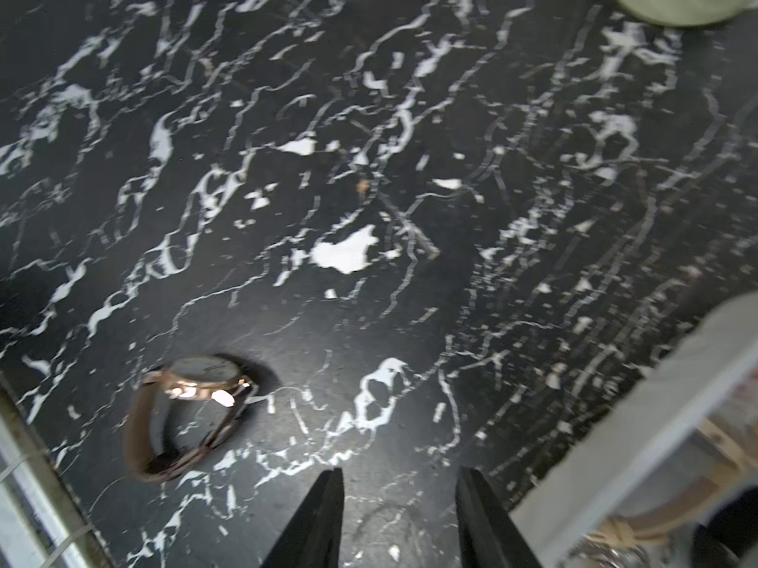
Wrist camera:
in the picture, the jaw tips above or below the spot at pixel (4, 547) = Above.
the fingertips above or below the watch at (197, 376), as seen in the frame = Below.
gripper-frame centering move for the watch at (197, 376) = Left by 115 mm, down by 26 mm.
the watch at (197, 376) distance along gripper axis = 76 mm.
